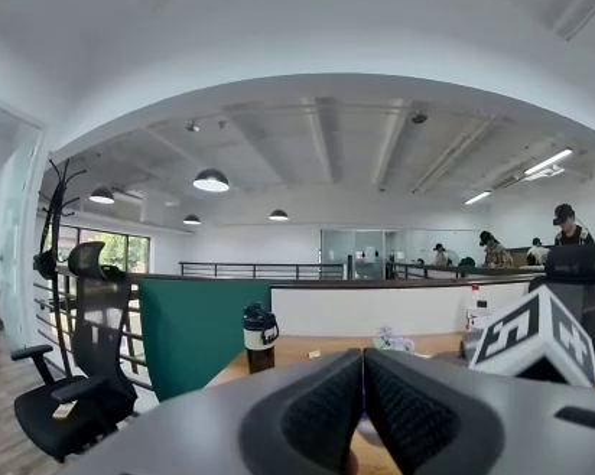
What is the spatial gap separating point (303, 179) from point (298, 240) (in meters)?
1.69

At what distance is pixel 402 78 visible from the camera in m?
0.99

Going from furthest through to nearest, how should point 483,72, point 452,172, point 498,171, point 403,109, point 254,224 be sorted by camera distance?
1. point 254,224
2. point 452,172
3. point 498,171
4. point 403,109
5. point 483,72

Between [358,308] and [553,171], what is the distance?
4.78 meters

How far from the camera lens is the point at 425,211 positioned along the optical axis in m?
5.32

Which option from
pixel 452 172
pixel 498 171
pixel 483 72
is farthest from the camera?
pixel 452 172

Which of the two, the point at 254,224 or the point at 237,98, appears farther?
the point at 254,224

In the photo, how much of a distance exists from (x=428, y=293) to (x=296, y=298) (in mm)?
574

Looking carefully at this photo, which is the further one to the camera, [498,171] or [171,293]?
[498,171]

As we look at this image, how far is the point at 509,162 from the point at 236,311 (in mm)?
5695

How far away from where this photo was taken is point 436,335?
752 millimetres

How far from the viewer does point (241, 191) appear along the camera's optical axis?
263.07 inches

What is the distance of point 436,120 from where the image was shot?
2.97m

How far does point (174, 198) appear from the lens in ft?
20.67

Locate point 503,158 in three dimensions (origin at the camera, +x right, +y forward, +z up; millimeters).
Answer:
(4331, 3211, 1845)

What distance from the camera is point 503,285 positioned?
2.324 feet

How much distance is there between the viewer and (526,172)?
2.65 m

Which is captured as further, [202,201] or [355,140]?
[202,201]

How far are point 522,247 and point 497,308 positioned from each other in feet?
18.65

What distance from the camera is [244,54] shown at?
4.049 feet

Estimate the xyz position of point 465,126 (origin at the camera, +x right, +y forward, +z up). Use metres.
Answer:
(2.839, 2.841, 2.056)

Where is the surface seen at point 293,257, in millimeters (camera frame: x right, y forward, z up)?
(-110, 6210, -570)

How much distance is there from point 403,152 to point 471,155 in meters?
1.53
